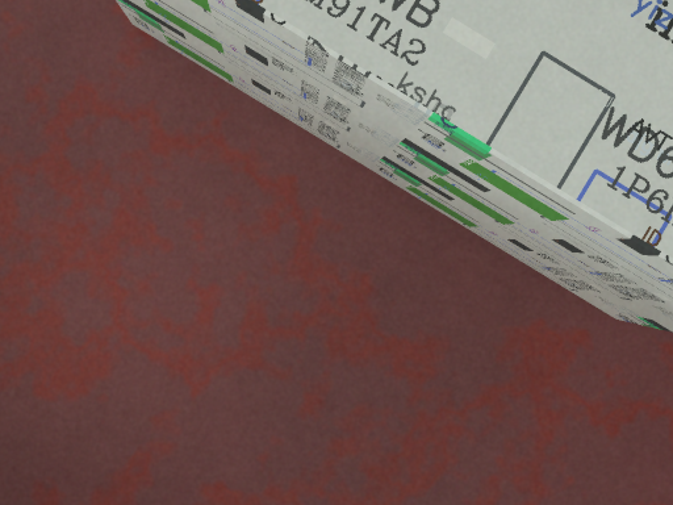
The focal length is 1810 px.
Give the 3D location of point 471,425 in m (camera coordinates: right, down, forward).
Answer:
(0.038, 0.049, 0.508)

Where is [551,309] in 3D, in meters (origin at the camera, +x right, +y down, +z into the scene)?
(0.061, 0.016, 0.508)

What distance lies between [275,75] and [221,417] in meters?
0.143

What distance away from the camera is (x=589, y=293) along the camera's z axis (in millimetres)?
473

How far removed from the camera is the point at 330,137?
0.476 m

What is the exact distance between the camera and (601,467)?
0.509 m

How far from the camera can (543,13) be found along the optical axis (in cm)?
29.3

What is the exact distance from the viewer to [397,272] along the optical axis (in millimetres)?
507

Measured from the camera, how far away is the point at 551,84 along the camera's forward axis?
29.4cm

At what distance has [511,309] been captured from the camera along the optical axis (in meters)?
0.508

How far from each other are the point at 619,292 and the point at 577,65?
5.01 inches

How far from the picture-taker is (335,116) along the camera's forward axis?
402 mm

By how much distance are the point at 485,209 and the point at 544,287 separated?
0.105 m

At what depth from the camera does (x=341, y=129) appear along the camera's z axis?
0.430 metres

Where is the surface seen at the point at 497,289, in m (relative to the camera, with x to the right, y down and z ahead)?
(0.045, 0.011, 0.508)

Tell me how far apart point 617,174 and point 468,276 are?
0.705 ft
